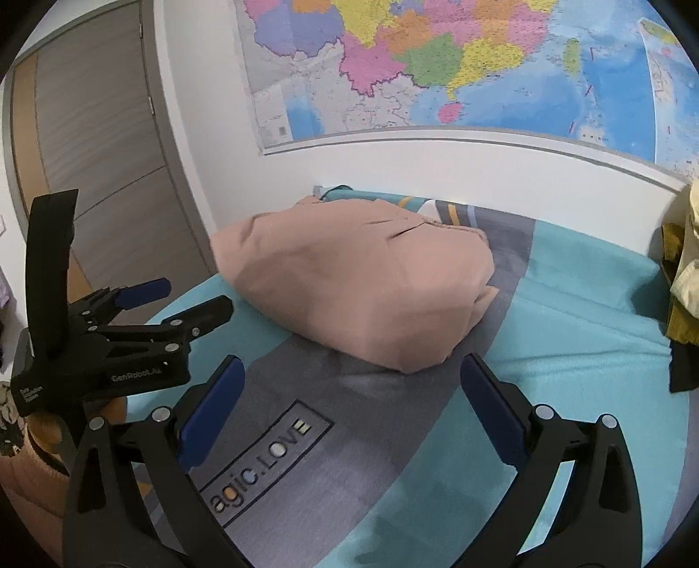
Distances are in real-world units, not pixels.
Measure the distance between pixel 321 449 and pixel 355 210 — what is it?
0.329m

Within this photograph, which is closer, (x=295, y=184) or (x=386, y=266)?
(x=386, y=266)

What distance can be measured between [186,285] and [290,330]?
128.1 centimetres

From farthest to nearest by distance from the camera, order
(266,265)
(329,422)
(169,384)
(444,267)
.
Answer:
(266,265)
(444,267)
(329,422)
(169,384)

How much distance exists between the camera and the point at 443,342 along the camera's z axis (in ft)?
0.568

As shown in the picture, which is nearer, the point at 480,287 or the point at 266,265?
the point at 480,287

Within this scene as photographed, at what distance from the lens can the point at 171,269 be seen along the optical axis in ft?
3.837

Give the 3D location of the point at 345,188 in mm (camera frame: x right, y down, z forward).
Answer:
(-9, -186, 492)

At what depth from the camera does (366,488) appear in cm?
13.7

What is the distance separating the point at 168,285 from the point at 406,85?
0.383 m

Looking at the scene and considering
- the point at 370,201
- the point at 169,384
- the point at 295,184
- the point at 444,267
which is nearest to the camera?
the point at 169,384

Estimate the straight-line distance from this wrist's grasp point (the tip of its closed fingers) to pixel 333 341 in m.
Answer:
0.095

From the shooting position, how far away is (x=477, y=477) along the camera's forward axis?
124mm

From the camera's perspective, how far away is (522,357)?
184 millimetres

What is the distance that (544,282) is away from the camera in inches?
10.57

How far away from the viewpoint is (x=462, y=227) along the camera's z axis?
0.321 m

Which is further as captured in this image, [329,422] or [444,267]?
[444,267]

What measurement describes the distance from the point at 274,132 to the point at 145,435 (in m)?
0.646

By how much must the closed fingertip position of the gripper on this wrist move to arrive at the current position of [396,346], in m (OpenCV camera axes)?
(0.032, 0.007, 0.059)

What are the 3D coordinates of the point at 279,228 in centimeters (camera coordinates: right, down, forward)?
(-10.9, -8.9, 40.4)

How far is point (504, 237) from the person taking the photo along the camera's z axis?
305mm

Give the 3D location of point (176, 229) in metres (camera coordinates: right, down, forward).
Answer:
(-0.879, -0.286, 1.141)

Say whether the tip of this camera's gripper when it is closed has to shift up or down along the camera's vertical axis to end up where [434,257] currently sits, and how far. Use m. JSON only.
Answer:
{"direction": "up", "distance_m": 0.064}

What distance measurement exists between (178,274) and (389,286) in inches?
53.20

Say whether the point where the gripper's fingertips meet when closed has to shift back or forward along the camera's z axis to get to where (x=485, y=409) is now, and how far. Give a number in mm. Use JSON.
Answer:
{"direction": "back", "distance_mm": 44}

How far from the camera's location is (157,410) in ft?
0.210

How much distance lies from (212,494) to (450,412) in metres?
0.190
